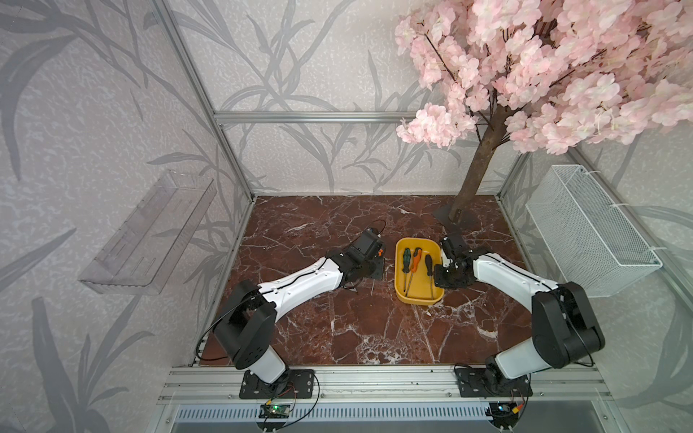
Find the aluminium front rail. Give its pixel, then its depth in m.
(336, 385), 0.762 m
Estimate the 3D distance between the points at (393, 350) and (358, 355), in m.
0.11
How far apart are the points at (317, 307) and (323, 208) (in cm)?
45.0
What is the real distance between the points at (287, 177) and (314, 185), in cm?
12.7
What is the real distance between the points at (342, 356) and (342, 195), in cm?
68.3
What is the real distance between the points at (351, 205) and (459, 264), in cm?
62.5
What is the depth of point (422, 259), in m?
1.01
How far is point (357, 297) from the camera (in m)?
0.92
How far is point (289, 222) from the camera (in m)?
1.13
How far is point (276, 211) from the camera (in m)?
1.18
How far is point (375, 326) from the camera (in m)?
0.85
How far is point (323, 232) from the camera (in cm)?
109.5
